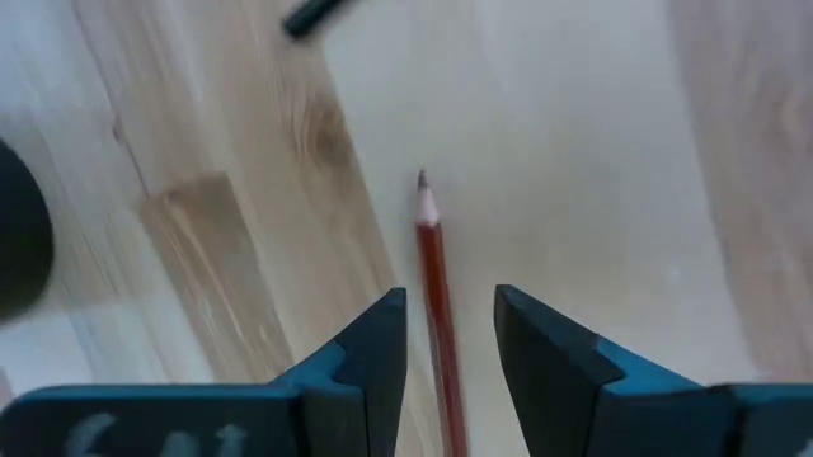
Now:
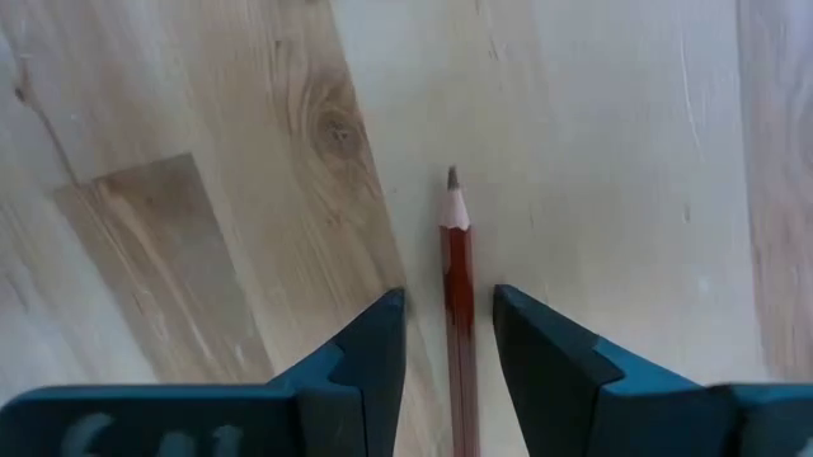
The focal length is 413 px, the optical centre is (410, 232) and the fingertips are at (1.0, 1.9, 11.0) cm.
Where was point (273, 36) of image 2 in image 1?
[281, 77]
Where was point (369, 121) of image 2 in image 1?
[354, 137]
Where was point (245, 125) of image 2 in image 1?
[263, 146]
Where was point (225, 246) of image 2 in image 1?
[252, 246]
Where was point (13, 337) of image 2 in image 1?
[111, 323]
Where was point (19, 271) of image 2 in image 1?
[114, 268]
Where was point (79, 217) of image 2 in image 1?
[151, 224]
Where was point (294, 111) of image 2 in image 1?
[297, 133]
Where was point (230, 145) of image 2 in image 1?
[253, 162]
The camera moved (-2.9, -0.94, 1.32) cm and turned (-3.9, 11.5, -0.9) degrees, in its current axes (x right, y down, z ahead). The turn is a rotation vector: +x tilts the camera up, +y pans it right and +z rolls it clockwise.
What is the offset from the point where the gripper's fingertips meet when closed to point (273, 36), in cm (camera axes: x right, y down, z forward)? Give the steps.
In image 1: (281, 77)
Lens distortion: small
Without the rotation = (281, 77) rotated by (3.9, -11.5, 0.9) degrees = (180, 25)
Shift in x = 180 - 273 = -93 px
Pixels from centre = 180 - 410 = -230 px
Depth = (focal length · move right - pixels from centre · move ahead) / shift = (413 · (-2.9) - (-230) · 1.32) / (-93) = (-1197.7 - (-303.6)) / (-93) = -894.1 / (-93) = 9.6 cm
Right of the camera = (x - centre x) · depth / focal length = (273 - 410) · 9.6 / 413 = -3.2 cm
Down from the camera = (y - centre y) · depth / focal length = (36 - 232) · 9.6 / 413 = -4.6 cm
Offset = (right, down, depth) - fingertips = (-3.2, -4.6, 9.6) - (1.0, 1.9, 11.0) = (-4.2, -6.5, -1.4) cm
Would the fingertips close on that exact spot? no
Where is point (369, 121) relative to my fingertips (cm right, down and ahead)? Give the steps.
In image 1: (354, 137)
Lens distortion: small
Without the rotation = (354, 137) rotated by (3.9, -11.5, 0.9) degrees = (266, 100)
Shift in x = 266 - 369 = -103 px
Pixels from centre = 266 - 410 = -144 px
Depth = (focal length · move right - pixels from centre · move ahead) / shift = (413 · (-2.9) - (-144) · 1.32) / (-103) = (-1197.7 - (-190.08)) / (-103) = -1007.62 / (-103) = 9.8 cm
Right of the camera = (x - centre x) · depth / focal length = (369 - 410) · 9.8 / 413 = -1.0 cm
Down from the camera = (y - centre y) · depth / focal length = (121 - 232) · 9.8 / 413 = -2.6 cm
Offset = (right, down, depth) - fingertips = (-1.0, -2.6, 9.8) - (1.0, 1.9, 11.0) = (-2.0, -4.5, -1.2) cm
Would the fingertips close on that exact spot? no
